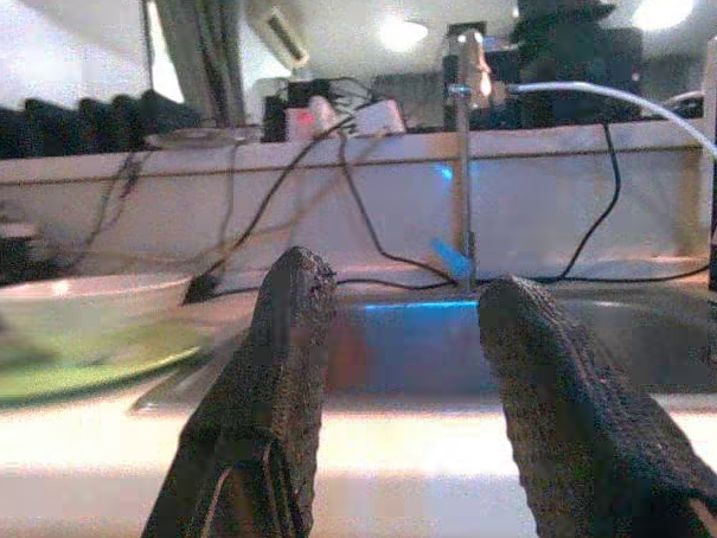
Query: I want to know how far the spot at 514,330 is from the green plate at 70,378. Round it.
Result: It comes to 36 cm.
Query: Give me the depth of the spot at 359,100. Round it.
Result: I'd estimate 80 cm.
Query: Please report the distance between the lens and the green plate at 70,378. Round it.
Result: It's roughly 35 cm from the lens.
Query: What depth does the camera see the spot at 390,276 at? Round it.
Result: That's 77 cm.
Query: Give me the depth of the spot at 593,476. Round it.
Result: Roughly 6 cm.
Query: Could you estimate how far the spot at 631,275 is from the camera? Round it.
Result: That's 72 cm.
